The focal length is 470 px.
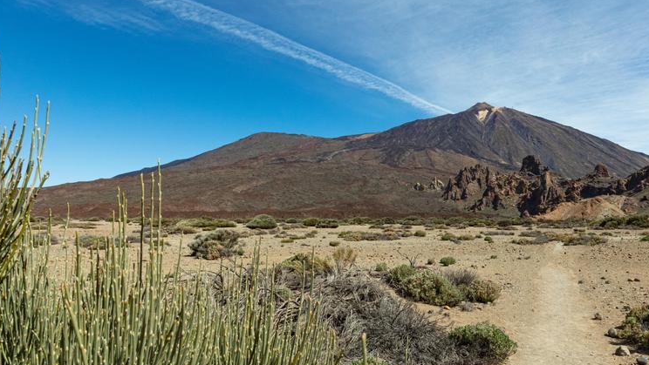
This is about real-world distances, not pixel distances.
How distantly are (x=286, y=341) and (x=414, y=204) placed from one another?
231ft

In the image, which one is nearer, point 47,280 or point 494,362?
point 47,280

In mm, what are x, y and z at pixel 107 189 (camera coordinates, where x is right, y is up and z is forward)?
(-33414, -1402, 81052)

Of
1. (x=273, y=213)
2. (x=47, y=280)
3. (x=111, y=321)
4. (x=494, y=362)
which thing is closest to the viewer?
(x=111, y=321)

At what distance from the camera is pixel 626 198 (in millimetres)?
69359

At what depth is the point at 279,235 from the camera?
27064mm

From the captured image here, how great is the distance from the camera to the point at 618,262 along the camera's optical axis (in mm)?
15492

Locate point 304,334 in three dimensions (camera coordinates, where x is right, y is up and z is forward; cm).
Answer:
(-8, -72, 221)

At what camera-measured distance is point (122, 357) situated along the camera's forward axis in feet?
5.30

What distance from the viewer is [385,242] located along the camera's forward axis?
80.1ft

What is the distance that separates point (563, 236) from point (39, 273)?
30334 mm

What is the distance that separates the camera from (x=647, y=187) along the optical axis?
71.6 meters

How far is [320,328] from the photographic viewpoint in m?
2.43

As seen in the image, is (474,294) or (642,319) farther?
(474,294)

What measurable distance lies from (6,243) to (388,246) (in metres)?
20.4

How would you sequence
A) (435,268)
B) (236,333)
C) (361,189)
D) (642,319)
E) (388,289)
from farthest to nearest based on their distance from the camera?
(361,189) → (435,268) → (388,289) → (642,319) → (236,333)

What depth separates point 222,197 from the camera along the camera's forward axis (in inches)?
2864

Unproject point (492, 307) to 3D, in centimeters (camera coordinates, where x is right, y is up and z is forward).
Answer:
(369, -274, 971)

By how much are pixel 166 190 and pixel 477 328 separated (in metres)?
76.8

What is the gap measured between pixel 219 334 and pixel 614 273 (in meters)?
15.0

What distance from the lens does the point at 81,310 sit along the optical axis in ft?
5.99

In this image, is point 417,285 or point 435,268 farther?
point 435,268

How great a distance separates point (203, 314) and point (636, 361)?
669 centimetres
